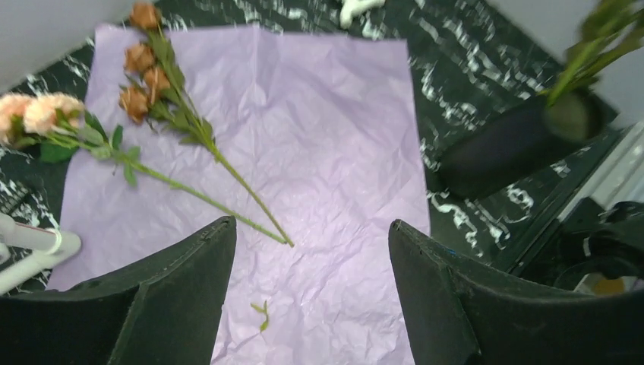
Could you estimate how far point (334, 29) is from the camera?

0.583 m

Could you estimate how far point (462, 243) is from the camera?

0.504 m

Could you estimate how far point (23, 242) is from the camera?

0.356 m

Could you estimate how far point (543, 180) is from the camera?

0.545 m

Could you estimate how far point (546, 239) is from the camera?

0.517 m

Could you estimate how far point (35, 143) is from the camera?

0.468 m

